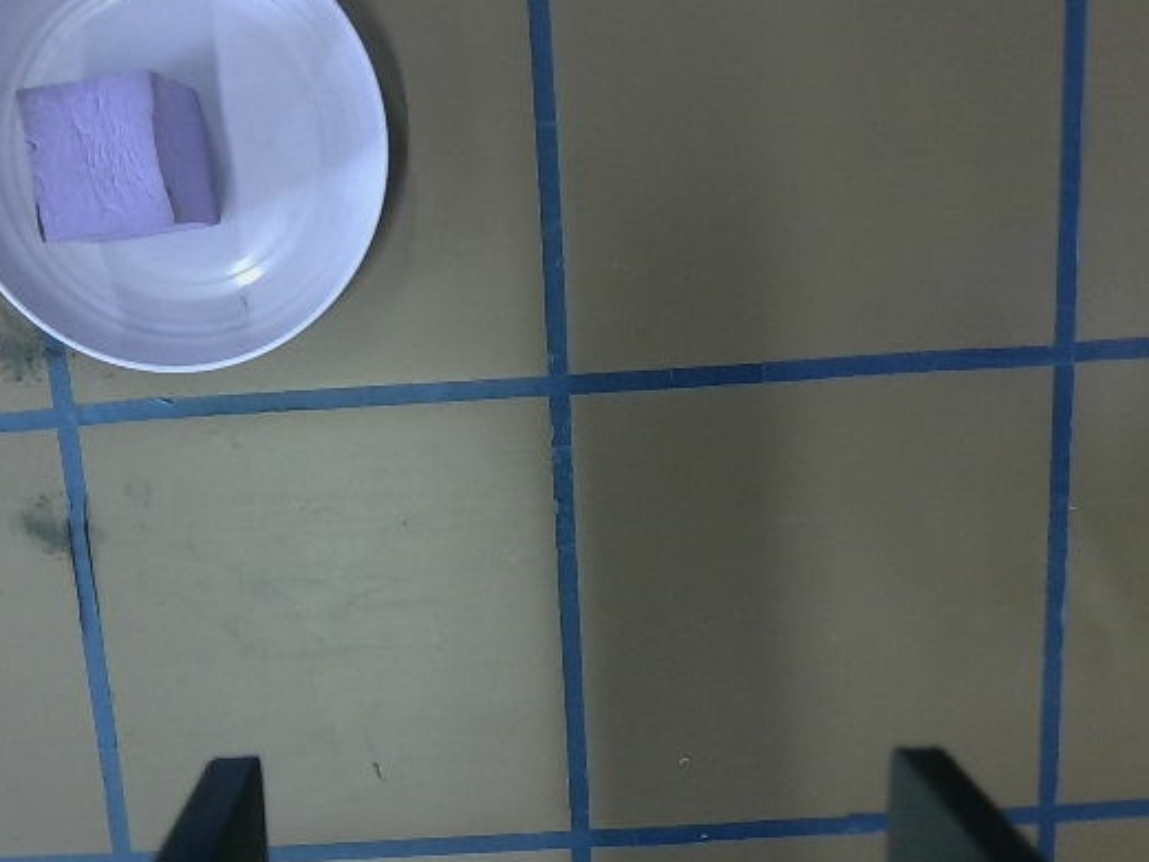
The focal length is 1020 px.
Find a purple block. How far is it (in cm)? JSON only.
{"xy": [117, 144], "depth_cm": 41.5}
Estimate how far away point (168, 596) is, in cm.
51.2
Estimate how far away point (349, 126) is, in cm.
46.4
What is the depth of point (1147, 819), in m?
0.53
